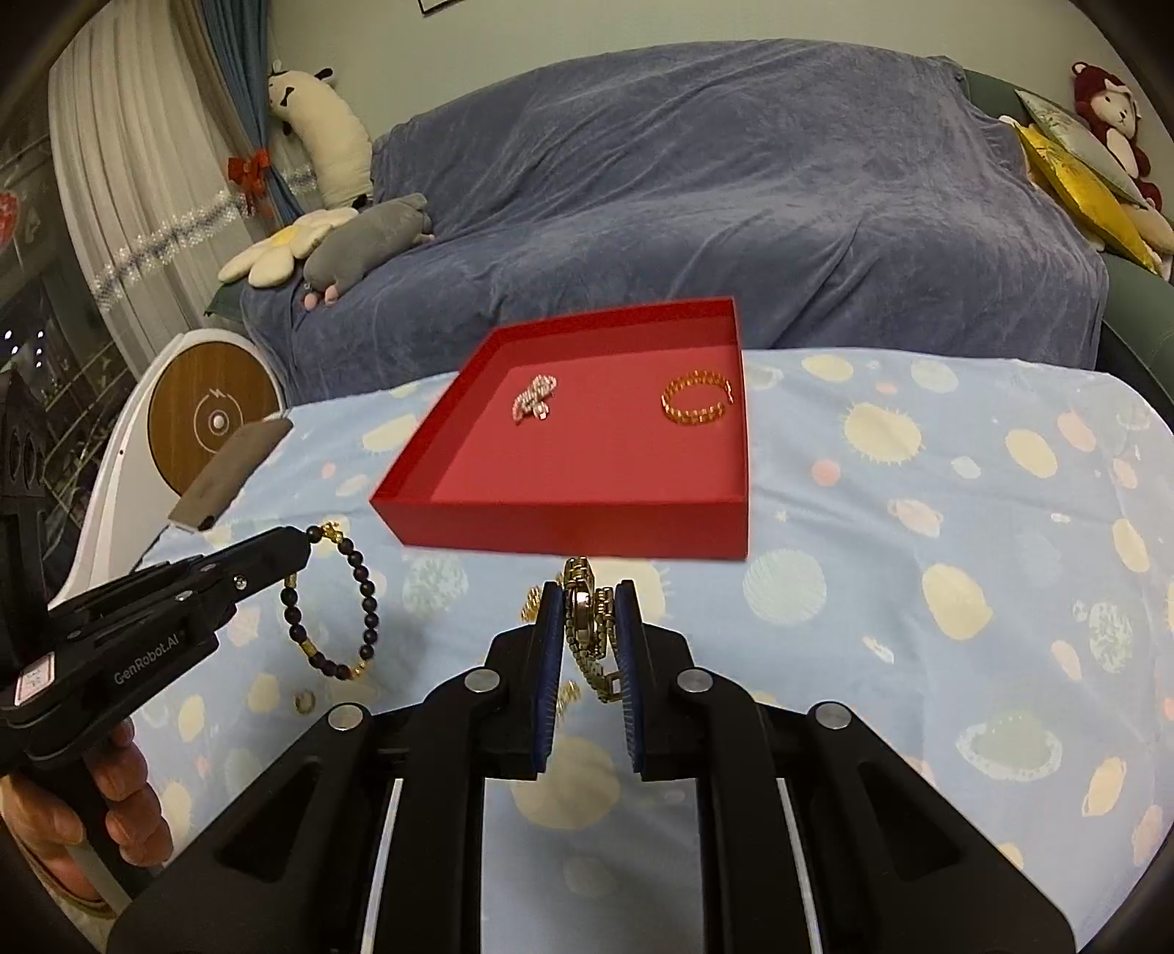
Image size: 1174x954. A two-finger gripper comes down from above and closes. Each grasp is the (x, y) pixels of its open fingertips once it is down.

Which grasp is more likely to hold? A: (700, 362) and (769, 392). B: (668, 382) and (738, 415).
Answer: B

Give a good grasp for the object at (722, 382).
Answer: [[649, 405], [745, 396]]

